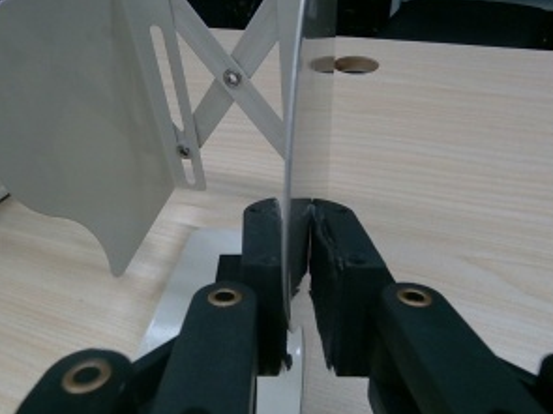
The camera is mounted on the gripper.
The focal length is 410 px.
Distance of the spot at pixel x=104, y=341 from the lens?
20.6 centimetres
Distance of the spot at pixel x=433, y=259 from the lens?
24.3 centimetres
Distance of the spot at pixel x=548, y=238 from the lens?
25.2 centimetres
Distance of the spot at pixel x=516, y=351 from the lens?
19.8 centimetres
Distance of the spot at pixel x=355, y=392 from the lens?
18.5 centimetres
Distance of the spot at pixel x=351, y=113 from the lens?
37.2 centimetres
